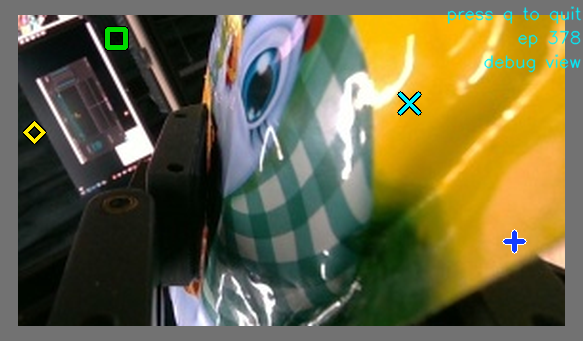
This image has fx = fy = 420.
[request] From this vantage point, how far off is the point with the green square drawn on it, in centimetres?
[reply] 166.4 centimetres.
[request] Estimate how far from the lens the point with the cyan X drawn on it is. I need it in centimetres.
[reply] 5.3 centimetres.
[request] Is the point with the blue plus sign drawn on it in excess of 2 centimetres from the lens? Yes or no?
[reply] Yes.
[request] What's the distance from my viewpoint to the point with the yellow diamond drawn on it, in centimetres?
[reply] 185.0 centimetres.
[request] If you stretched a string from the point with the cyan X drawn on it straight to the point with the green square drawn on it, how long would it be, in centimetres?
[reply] 186.8 centimetres.
